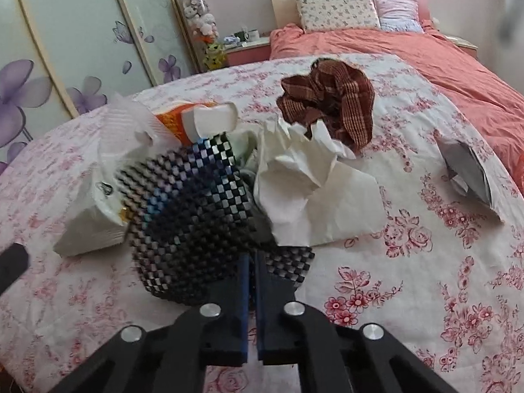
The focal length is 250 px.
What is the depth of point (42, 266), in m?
0.193
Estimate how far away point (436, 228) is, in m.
0.136
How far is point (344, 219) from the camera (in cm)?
15.1
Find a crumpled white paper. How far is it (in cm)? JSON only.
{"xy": [307, 182], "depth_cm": 14.4}
